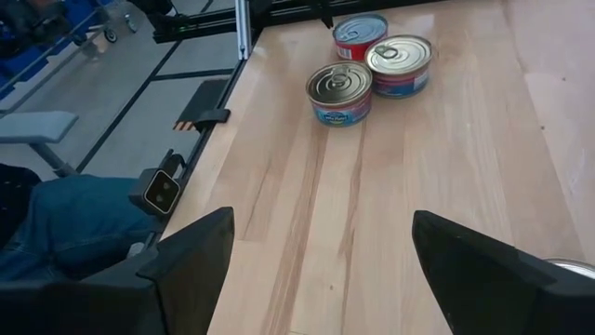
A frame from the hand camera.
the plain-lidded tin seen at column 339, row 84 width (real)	7.9 cm
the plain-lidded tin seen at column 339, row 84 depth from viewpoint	38.6 cm
